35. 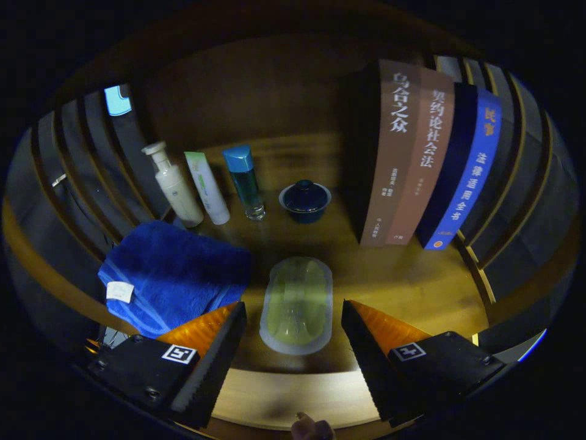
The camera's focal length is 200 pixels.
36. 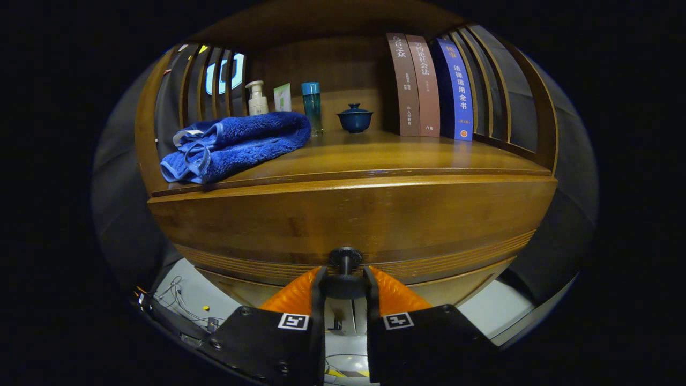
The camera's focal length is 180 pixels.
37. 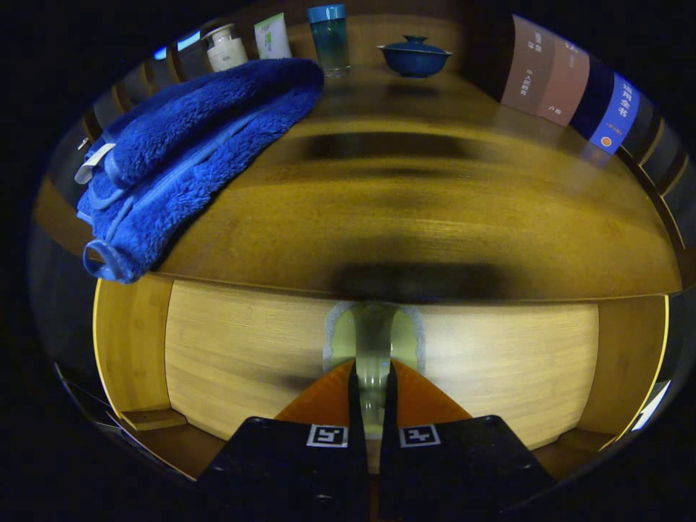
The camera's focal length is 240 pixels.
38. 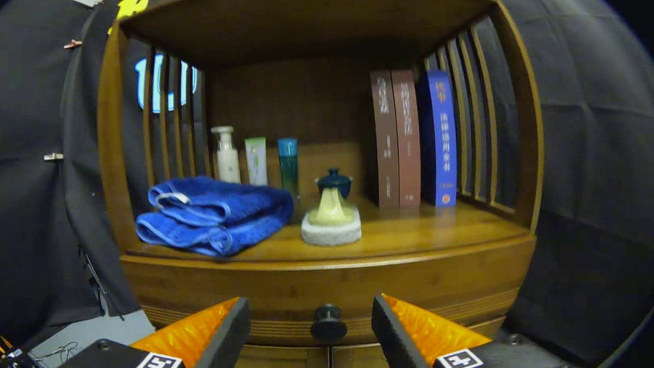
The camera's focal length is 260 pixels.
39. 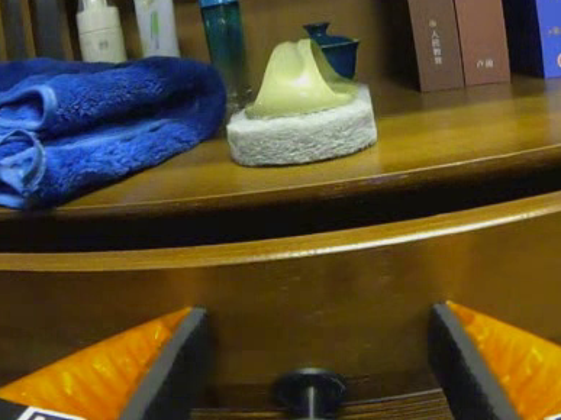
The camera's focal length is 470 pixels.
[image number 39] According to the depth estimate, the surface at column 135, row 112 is 26.0 cm from the camera.
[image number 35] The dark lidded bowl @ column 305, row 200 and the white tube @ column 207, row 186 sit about 15.0 cm from each other.
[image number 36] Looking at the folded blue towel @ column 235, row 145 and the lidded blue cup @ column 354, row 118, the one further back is the lidded blue cup.
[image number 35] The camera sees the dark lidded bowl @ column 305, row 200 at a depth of 28.0 cm.
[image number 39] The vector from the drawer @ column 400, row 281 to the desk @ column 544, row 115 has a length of 15.0 cm.
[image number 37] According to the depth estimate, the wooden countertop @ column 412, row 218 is 8.0 cm from the camera.
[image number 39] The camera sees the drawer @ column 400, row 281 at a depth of 13.6 cm.
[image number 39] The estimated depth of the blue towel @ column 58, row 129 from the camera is 21.6 cm.
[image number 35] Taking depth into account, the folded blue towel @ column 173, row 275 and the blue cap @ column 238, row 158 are 18.2 cm apart.
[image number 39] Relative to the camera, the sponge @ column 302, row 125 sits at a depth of 20.4 cm.
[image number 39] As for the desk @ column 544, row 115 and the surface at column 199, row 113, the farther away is the surface at column 199, row 113.
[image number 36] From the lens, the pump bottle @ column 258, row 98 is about 28.6 cm away.
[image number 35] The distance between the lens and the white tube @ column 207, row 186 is 28.0 cm.
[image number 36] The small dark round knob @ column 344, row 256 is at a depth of 12.3 cm.
